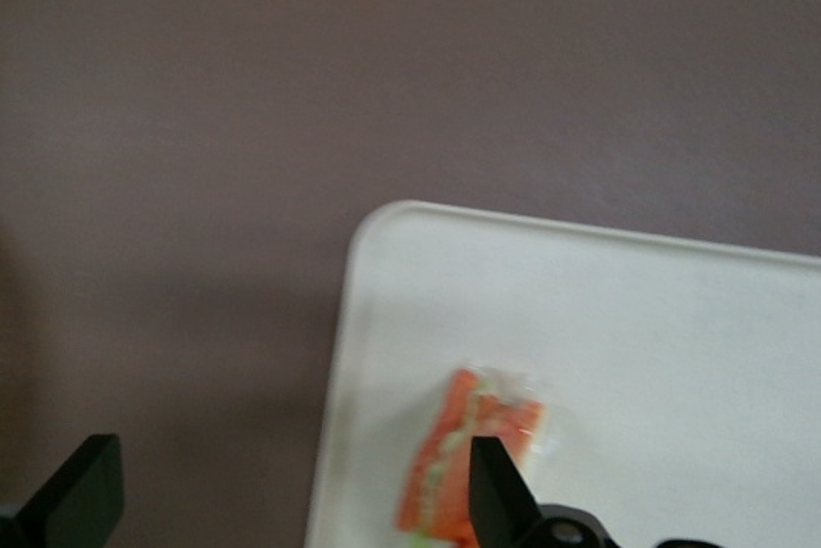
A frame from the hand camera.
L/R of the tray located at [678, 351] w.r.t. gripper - right
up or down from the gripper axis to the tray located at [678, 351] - down
